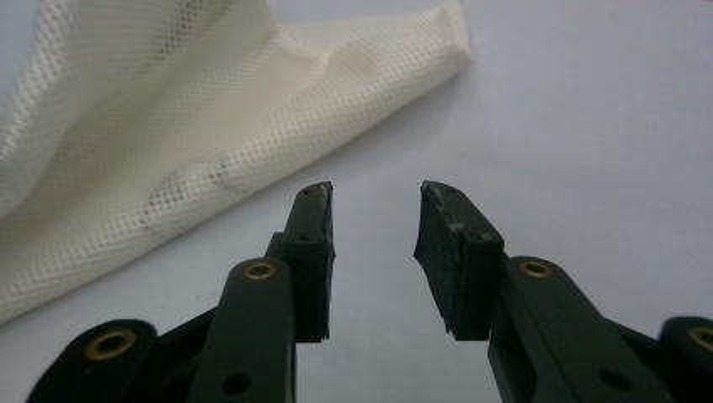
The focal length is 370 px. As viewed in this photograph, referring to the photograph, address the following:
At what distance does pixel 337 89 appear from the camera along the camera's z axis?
22.8 cm

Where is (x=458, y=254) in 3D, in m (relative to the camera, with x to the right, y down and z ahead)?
(0.021, 0.011, 0.076)

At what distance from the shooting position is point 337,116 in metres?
0.216

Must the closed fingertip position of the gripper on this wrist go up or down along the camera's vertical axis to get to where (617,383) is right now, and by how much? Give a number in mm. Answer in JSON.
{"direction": "down", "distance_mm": 18}

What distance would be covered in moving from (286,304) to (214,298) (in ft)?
0.464

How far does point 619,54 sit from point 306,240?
0.858 ft

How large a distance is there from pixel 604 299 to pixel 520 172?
75 millimetres

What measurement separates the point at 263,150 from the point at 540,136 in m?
0.162

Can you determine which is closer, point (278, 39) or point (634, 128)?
point (634, 128)

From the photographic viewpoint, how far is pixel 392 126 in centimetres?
23.1

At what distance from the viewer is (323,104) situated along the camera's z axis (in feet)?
0.715

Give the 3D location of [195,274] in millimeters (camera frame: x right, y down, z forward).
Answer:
(-86, 40, 196)

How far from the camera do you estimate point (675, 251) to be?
167mm

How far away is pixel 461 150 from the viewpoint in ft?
0.703

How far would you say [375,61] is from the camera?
0.231m

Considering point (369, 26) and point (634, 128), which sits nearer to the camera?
point (634, 128)

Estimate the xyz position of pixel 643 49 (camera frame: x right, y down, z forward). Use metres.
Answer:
(0.186, -0.098, 0.235)

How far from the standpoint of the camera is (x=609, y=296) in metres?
0.161

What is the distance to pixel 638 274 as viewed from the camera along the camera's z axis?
16.4cm

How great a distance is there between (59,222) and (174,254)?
83 mm

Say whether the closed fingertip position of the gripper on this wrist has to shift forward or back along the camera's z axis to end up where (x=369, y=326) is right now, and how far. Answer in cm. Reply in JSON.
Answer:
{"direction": "forward", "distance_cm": 5.7}

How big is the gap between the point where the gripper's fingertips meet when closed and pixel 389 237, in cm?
8.1

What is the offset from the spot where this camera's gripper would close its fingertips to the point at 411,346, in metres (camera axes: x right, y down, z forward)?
(0.016, 0.058, 0.050)

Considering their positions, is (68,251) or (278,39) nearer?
(68,251)

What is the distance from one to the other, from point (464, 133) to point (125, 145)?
0.711 ft
